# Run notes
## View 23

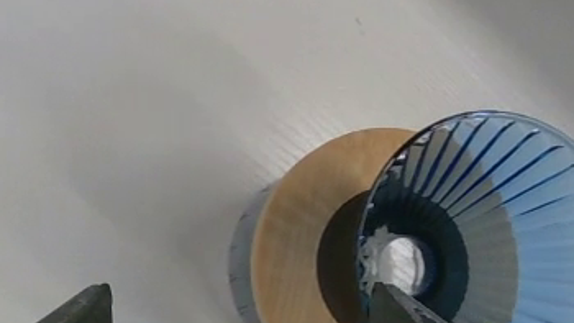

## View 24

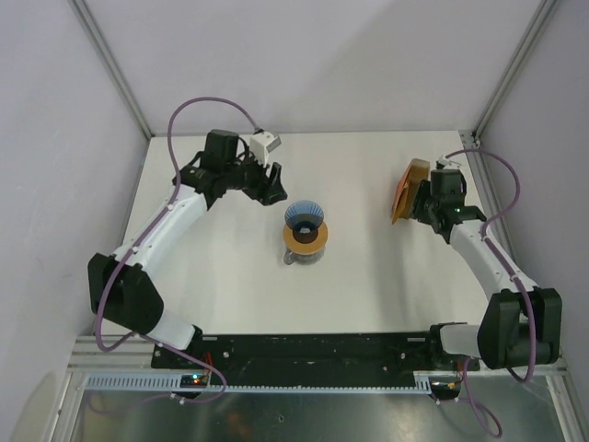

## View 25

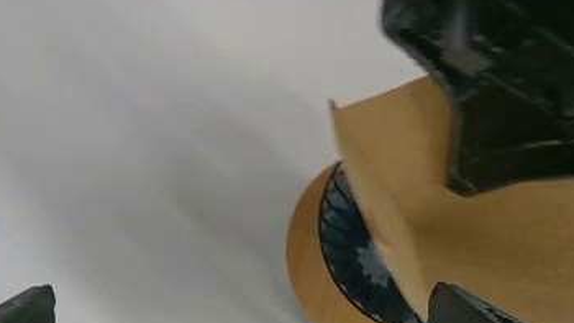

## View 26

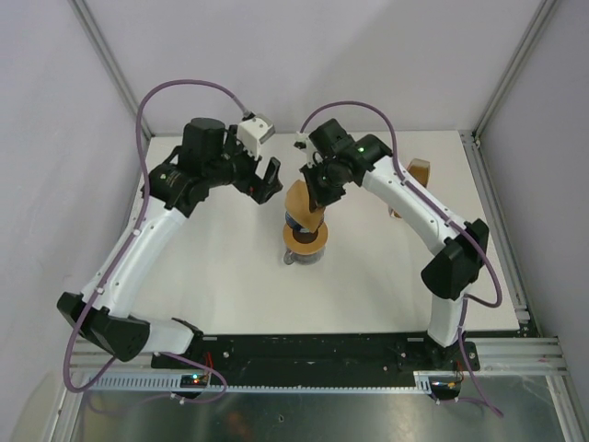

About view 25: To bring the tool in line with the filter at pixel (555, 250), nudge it right.
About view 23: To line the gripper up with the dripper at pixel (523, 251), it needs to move 106 millimetres right.
